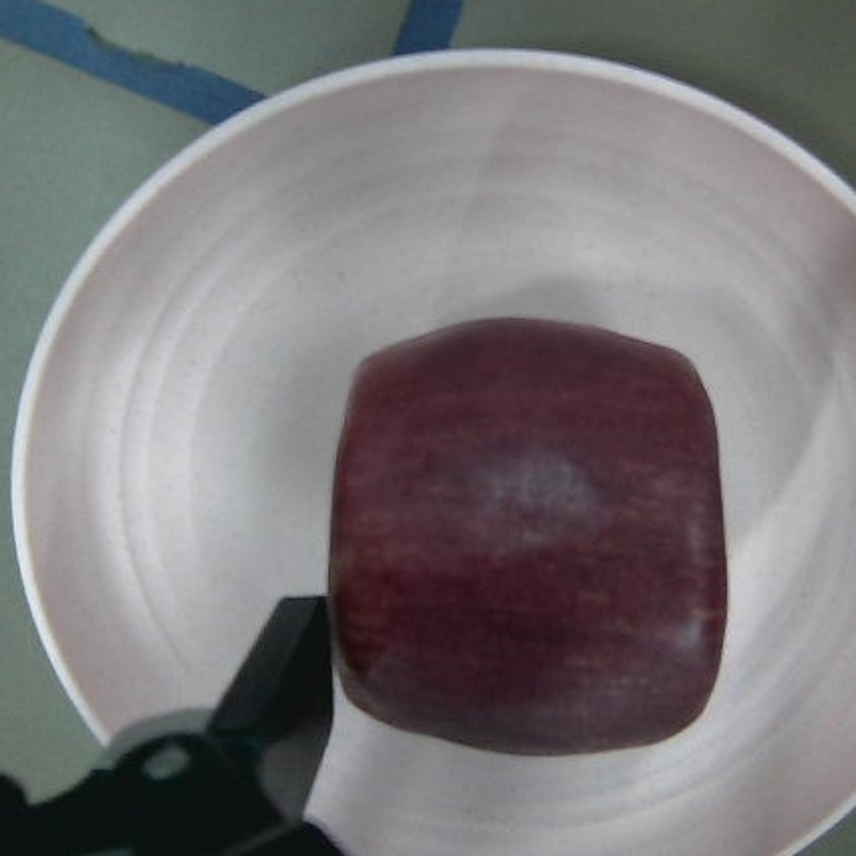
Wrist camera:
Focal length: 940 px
Could you tell me whether the apple would fit into a gap 0.1 m wide? Yes or no? Yes
depth from camera for the apple
In m, please. No need to be exact. ~0.13 m
How far is the plate from where the picture was taken in m? No need to be exact. ~0.18 m
Estimate the distance that separates the plate at column 393, row 200 and the apple at column 528, row 558. In m, please. No need to be exact. ~0.08 m
